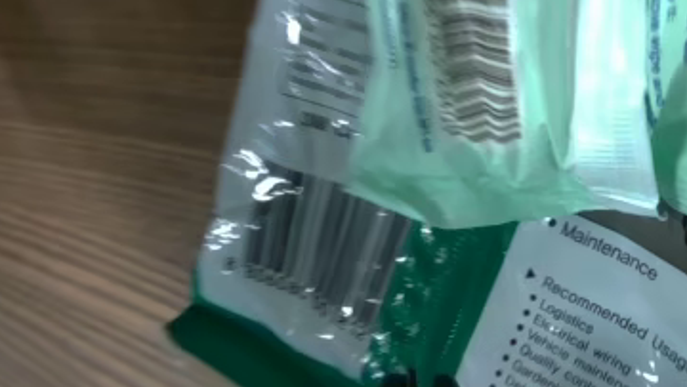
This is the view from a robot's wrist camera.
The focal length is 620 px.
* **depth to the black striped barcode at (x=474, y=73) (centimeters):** 8.3
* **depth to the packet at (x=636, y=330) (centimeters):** 10.4
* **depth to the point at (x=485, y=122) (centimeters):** 8.7
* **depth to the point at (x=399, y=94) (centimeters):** 8.9
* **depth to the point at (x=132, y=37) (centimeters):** 18.2
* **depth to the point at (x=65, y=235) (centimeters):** 22.5
